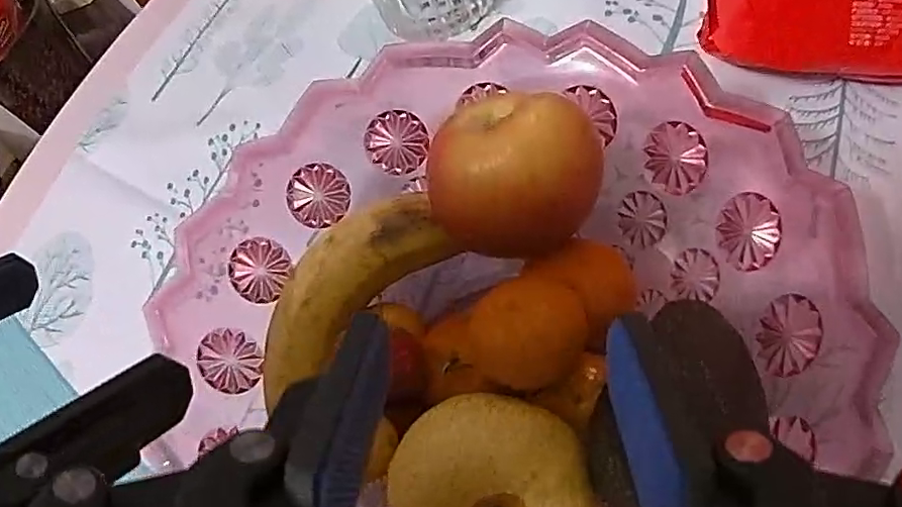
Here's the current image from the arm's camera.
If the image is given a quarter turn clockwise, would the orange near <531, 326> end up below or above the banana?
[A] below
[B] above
A
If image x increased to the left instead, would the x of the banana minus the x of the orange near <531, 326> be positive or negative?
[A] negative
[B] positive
B
